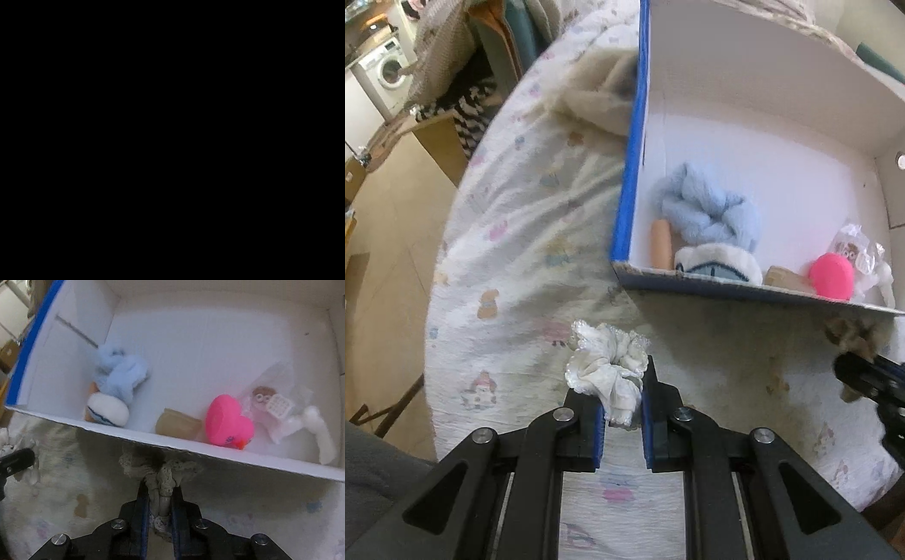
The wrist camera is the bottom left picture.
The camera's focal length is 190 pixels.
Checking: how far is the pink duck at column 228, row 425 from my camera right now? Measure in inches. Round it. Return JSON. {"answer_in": 7}
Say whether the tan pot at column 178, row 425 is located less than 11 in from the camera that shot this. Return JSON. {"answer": true}
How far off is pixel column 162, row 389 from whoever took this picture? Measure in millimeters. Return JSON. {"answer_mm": 221}
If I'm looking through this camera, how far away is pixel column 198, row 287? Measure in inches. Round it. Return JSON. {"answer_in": 9}
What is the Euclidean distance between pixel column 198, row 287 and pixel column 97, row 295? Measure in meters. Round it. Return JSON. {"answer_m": 0.15}
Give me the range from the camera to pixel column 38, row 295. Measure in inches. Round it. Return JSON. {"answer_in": 18}
